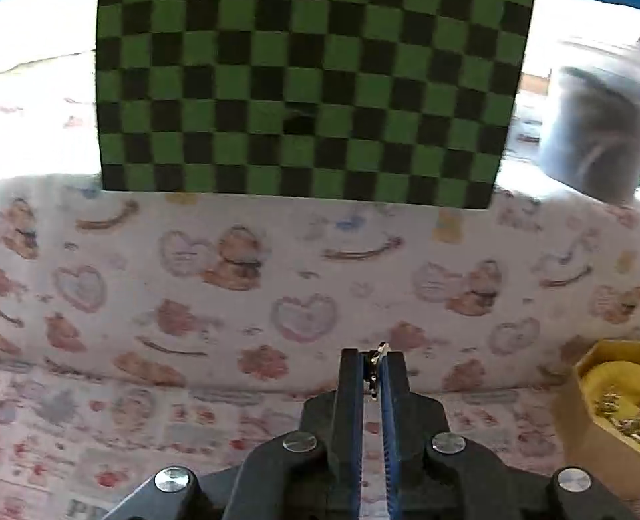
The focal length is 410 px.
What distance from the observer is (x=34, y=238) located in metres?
0.191

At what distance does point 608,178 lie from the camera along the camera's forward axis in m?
0.206

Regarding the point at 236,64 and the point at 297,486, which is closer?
the point at 297,486

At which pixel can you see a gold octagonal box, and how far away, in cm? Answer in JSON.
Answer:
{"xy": [638, 425], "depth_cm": 19.0}

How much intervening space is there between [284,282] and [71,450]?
0.162 meters

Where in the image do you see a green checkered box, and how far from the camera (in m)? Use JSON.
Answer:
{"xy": [312, 41], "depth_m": 0.133}

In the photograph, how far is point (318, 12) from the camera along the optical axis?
12.7cm

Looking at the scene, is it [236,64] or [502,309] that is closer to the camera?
[236,64]

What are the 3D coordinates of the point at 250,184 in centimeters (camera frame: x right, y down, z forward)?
(-2.8, -3.0, 16.2)

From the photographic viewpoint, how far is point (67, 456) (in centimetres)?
18.2

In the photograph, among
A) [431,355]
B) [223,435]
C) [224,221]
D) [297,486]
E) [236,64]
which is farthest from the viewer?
[431,355]

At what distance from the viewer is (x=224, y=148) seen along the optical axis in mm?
154

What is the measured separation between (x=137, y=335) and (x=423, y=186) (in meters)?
0.178

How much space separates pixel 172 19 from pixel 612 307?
1.003 feet

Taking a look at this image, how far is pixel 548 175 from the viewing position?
9.28 inches

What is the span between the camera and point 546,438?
0.724 ft

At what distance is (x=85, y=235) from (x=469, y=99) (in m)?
0.194

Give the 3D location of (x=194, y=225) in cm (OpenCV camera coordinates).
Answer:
(-6.1, -1.6, 19.2)

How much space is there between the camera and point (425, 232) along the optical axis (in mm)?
199
